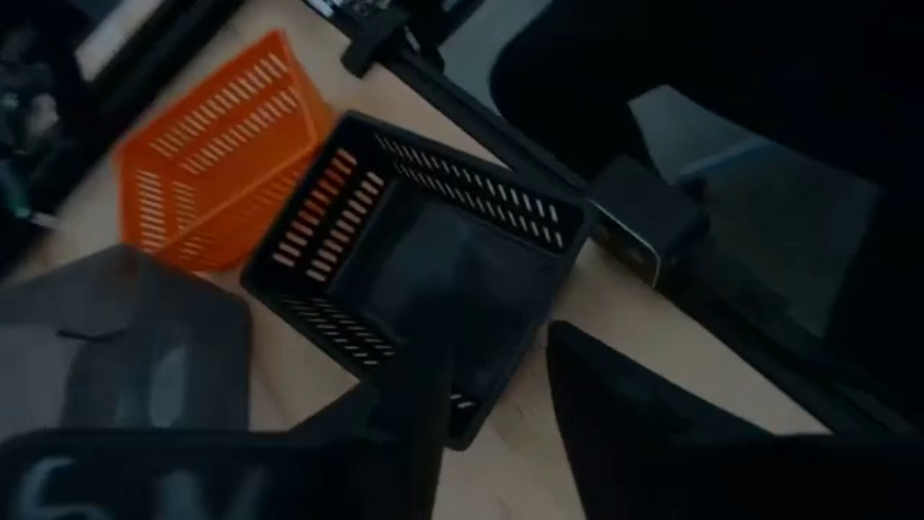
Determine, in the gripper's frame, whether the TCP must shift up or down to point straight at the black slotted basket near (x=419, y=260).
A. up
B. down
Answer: B.
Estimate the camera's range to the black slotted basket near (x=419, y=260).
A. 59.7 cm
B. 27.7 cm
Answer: B.
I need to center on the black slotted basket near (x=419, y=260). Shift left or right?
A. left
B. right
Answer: A.
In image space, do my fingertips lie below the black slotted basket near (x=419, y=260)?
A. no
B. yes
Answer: B.
